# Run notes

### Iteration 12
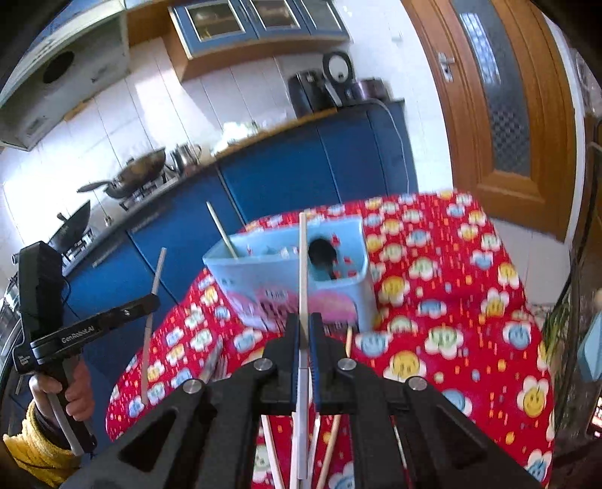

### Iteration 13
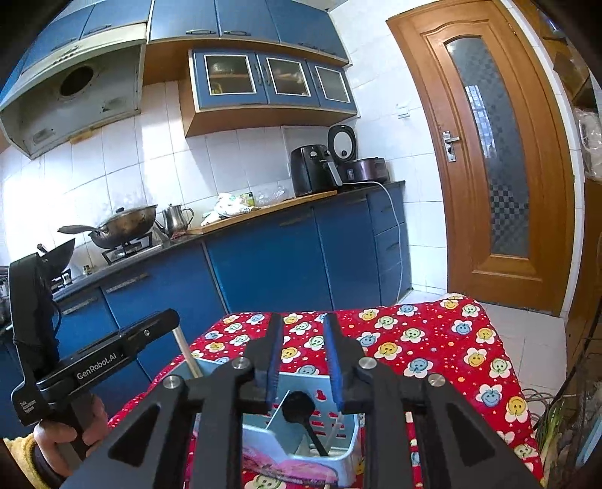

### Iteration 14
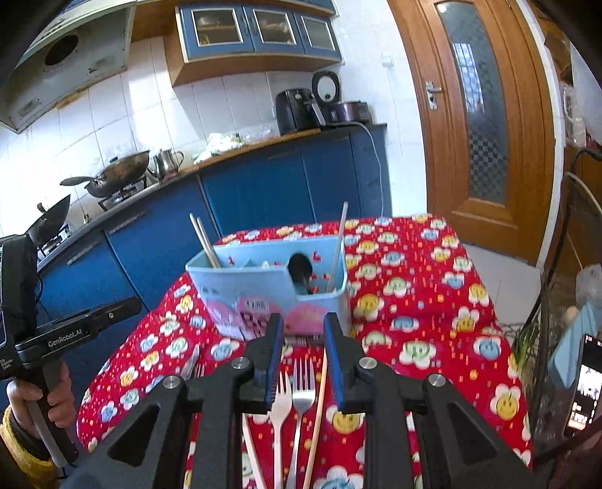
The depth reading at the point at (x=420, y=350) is 0.209 m.
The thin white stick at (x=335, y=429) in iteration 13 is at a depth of 0.182 m.
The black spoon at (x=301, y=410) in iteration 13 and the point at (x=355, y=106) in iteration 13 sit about 1.720 m from each other.
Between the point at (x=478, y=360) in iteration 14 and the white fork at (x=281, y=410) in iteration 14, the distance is 0.210 m.
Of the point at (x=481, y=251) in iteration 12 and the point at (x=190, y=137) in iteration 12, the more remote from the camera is the point at (x=190, y=137) in iteration 12.
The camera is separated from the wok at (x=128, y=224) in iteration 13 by 0.655 m.
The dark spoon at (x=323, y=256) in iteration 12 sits 0.256 m from the camera.
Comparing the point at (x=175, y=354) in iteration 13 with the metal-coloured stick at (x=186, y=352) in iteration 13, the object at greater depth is the point at (x=175, y=354) in iteration 13.
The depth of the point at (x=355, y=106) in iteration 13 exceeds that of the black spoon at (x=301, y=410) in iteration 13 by 1.152 m.
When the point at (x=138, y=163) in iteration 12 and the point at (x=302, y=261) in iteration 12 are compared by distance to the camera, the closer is the point at (x=302, y=261) in iteration 12.
